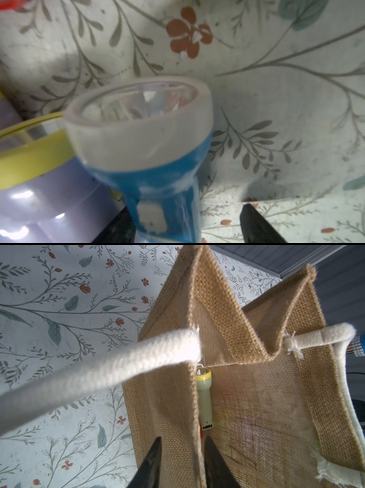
[request] what's the side-to-side gap from the fingers to the adjacent lavender flashlight at [32, 204]
Use centimetres. Use a full sentence.
[reply] Relative to the jaws, the side-to-side position of the adjacent lavender flashlight at [32, 204] is 6.2 centimetres to the left.
[request] From the end effector's own viewpoint, up or down to point at the adjacent lavender flashlight at [32, 204]? Use a full sentence.
[reply] For pointing at the adjacent lavender flashlight at [32, 204], the required shift in the wrist image is up.
[request] Along the viewing direction, how far away is the adjacent lavender flashlight at [32, 204] in centimetres? Use a full sentence.
[reply] The distance between the camera and the adjacent lavender flashlight at [32, 204] comes out to 5.7 centimetres.
